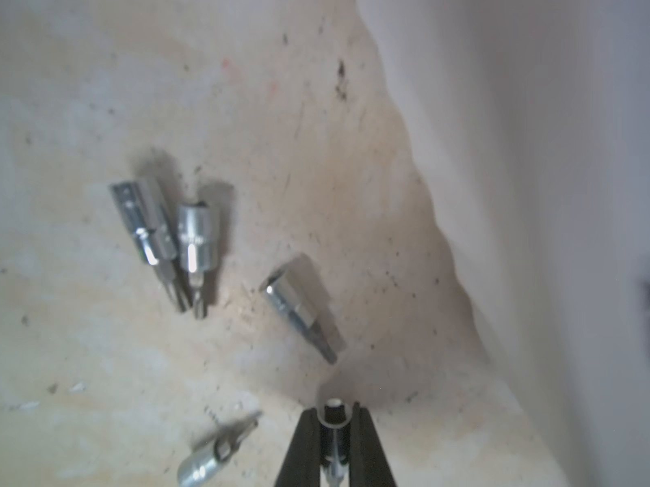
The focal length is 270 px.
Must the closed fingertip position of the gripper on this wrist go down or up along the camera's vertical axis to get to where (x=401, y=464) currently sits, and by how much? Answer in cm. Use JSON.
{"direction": "down", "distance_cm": 2.7}

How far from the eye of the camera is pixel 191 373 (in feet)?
0.322

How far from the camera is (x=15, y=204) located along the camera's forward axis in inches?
3.41

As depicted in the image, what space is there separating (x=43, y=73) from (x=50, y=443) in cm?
12.6

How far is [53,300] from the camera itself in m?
0.094

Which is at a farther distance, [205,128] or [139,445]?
[139,445]

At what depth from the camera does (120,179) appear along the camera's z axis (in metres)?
0.083

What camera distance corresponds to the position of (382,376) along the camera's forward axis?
3.71 inches

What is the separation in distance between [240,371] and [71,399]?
0.067 m

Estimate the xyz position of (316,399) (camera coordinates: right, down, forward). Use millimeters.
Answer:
(-3, 54, 98)

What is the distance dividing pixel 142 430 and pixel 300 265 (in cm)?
9.0

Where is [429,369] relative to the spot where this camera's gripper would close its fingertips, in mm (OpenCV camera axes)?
(33, -14, 0)

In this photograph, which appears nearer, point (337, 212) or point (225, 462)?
point (337, 212)

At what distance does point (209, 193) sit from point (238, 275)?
2.5 cm

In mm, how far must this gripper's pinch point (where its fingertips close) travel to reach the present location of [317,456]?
21

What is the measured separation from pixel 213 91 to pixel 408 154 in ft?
0.181

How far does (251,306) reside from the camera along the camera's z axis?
91mm

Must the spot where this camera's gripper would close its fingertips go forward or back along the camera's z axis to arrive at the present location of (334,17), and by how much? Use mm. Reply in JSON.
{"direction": "back", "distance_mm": 21}

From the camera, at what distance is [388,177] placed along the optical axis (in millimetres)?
79

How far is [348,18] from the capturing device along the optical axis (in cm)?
7.1

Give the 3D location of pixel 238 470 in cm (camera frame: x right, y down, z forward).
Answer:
(-3.5, 8.6, 10.8)

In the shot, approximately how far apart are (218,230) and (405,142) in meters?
0.059

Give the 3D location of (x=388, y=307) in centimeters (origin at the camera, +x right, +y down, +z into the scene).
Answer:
(2.1, 2.0, 8.8)

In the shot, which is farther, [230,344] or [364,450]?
[230,344]

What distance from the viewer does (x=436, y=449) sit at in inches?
3.99
